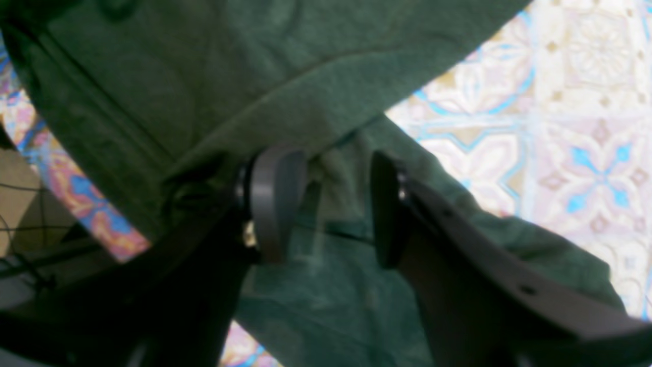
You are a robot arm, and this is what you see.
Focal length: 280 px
How far is the spot at [404, 350] from where the picture was taken? (Unit: mm) A rough figure will do.

198

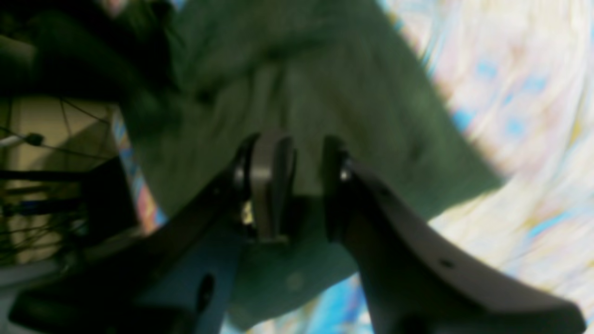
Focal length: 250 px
How far is the spot at [249, 44] from where the picture was taken? (Unit: mm) A rough figure will do.

207

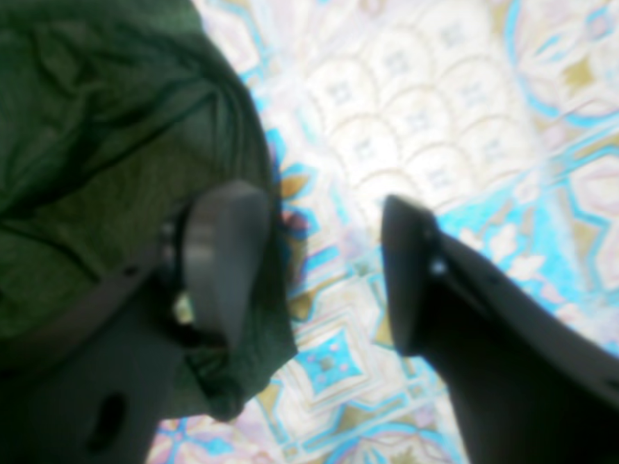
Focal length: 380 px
How far is the spot at [158, 179] from where the picture was taken? (Unit: mm) A rough figure will do.

178

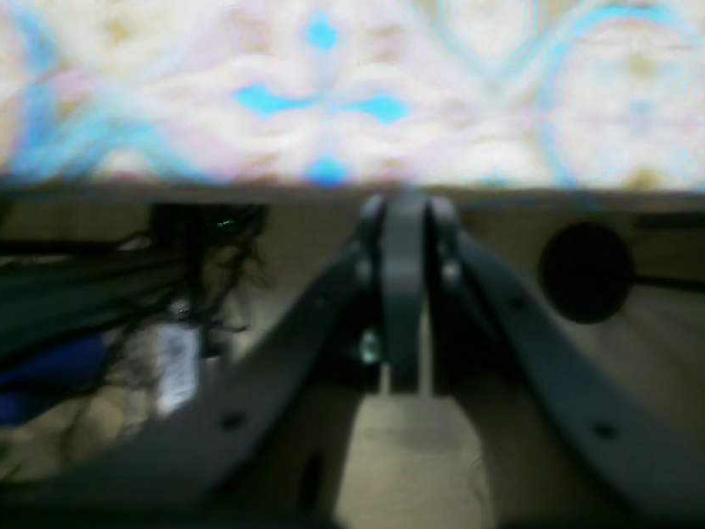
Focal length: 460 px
How far is the spot at [223, 44] from where the picture was taken? (Unit: mm) A rough figure will do.

157

